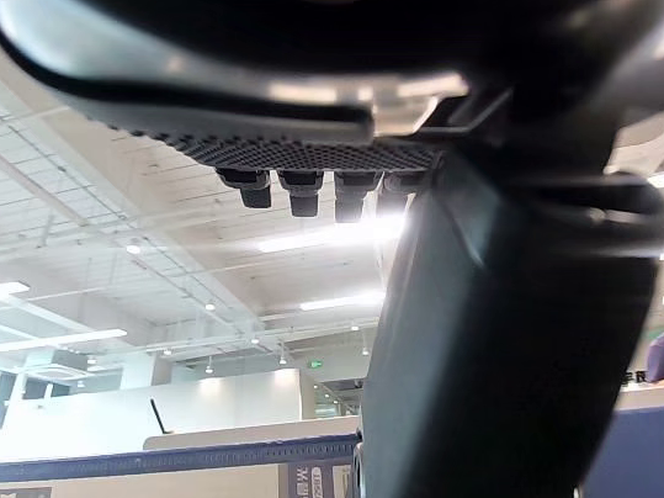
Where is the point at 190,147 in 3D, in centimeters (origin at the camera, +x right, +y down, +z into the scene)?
(-2.6, -1.9, 6.8)

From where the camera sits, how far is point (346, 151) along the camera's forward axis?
0.07 m

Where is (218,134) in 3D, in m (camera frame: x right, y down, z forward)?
(-0.019, -0.019, 0.060)

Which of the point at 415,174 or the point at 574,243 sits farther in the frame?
the point at 415,174

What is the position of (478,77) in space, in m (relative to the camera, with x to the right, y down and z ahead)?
(0.018, -0.021, 0.045)

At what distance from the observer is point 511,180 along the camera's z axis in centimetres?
4.4

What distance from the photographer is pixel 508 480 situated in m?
0.05

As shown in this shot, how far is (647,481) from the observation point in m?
0.21

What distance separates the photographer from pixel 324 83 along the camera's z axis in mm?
48

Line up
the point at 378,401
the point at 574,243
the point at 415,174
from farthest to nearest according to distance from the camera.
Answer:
the point at 415,174 → the point at 378,401 → the point at 574,243

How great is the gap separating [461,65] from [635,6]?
17 millimetres

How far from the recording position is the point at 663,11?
0.04 m

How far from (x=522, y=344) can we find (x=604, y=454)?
0.25 meters

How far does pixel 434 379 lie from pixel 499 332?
0.01 meters

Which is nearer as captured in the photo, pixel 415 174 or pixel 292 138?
pixel 292 138

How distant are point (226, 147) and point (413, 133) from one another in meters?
0.03

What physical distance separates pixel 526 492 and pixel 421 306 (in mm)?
28

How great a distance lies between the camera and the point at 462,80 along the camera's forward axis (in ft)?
0.15

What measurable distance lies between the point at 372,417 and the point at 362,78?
2.08 inches

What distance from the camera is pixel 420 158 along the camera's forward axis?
0.208 ft

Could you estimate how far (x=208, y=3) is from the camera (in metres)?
0.04

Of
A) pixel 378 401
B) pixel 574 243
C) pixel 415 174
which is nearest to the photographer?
pixel 574 243
